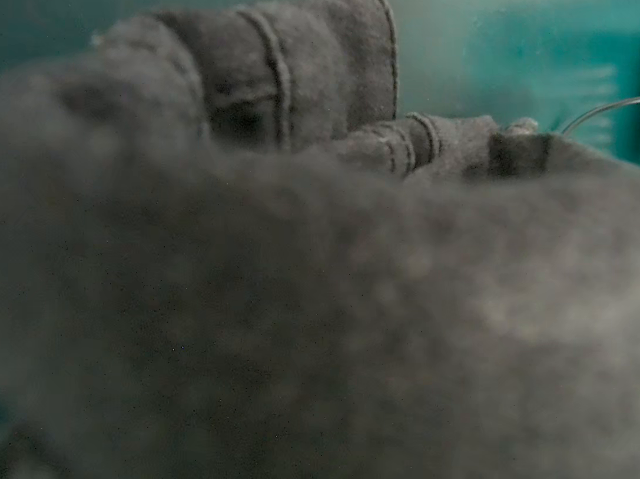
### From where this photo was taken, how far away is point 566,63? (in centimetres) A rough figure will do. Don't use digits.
seventeen centimetres

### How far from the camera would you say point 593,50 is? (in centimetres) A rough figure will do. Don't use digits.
eighteen centimetres

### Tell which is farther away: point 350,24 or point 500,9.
point 500,9

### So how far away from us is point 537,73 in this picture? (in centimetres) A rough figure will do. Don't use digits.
fifteen centimetres

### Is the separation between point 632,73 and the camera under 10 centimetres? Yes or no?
no

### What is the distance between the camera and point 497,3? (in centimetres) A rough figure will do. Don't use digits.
thirteen centimetres

